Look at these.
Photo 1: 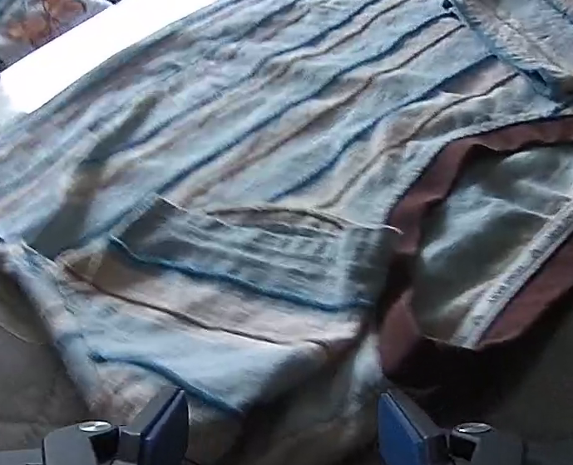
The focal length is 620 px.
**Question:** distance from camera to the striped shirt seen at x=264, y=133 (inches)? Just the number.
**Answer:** 13.2

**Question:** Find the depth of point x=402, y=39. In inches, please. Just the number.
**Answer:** 14.4

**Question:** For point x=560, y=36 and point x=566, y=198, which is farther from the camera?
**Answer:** point x=560, y=36

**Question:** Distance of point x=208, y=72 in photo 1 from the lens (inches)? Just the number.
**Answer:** 16.5

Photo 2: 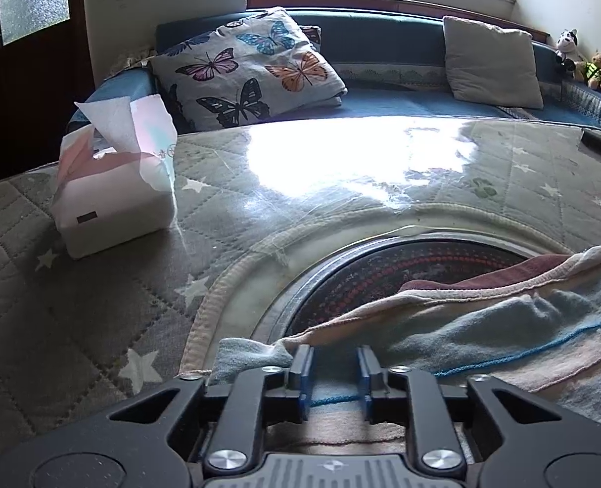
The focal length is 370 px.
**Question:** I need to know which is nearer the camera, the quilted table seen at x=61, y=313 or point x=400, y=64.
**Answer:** quilted table seen at x=61, y=313

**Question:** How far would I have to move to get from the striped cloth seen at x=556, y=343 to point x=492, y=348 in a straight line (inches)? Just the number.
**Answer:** 1.9

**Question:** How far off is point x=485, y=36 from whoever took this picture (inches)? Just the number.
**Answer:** 58.9

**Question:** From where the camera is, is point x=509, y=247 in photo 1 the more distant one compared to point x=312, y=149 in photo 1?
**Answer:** No

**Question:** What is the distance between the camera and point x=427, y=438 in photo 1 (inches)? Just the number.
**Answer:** 4.1

